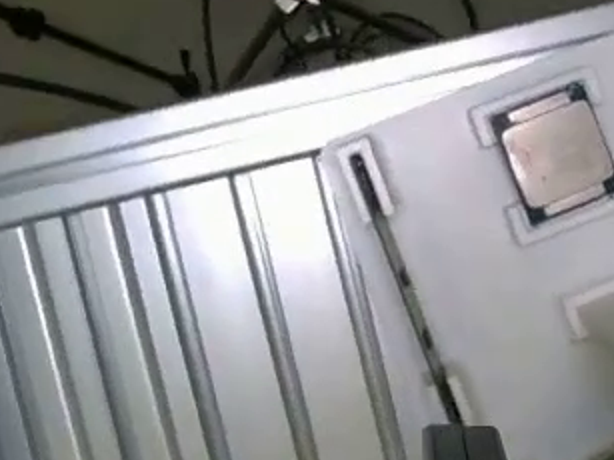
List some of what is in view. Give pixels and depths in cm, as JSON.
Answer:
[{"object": "white holder", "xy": [457, 245], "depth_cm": 35.5}, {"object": "processor chip", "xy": [561, 153], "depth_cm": 33.4}]

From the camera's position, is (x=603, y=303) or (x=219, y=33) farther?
(x=219, y=33)

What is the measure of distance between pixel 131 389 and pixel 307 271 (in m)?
0.097

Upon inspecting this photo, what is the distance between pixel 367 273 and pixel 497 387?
0.079 meters

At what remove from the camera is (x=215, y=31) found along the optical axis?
1.187m

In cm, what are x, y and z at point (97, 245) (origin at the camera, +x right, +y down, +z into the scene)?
(-9.5, 0.6, 37.6)

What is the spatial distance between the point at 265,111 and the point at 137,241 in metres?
0.083

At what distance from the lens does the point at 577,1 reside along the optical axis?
1131mm

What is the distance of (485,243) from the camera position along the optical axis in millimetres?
354

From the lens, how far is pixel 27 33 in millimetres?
890

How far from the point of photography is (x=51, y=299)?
38.1 cm

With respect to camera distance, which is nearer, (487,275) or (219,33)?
(487,275)

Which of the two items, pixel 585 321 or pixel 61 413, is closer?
pixel 585 321

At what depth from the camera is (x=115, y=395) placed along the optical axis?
1.255ft

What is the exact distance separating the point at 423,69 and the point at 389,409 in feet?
0.520

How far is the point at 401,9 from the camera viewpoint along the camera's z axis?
3.783ft

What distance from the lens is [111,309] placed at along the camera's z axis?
14.88 inches

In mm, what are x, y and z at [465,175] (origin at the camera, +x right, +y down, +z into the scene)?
(72, -25, 352)
